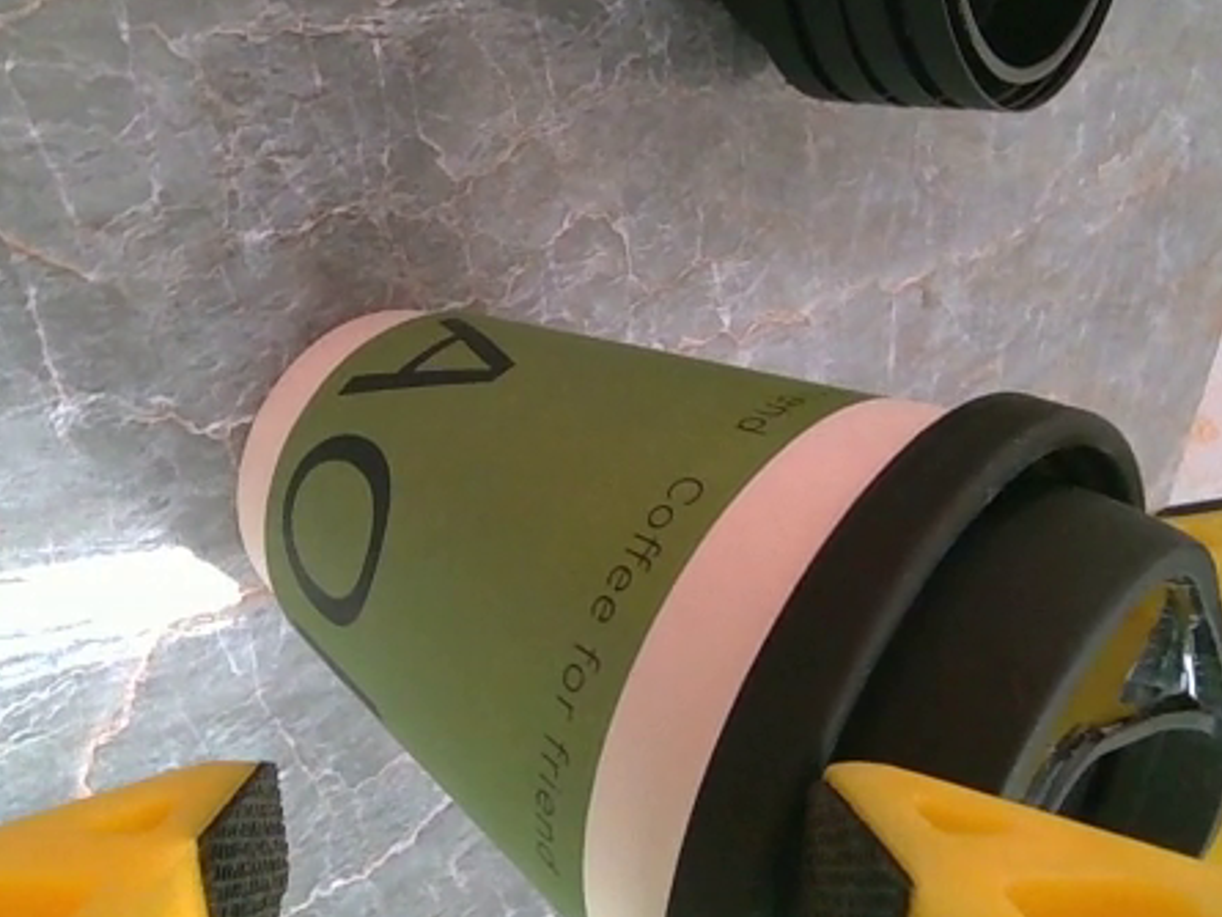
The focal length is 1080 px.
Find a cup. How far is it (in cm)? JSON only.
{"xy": [630, 586], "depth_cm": 10.9}
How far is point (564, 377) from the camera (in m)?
0.141
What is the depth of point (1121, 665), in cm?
11.5
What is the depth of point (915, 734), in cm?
9.4
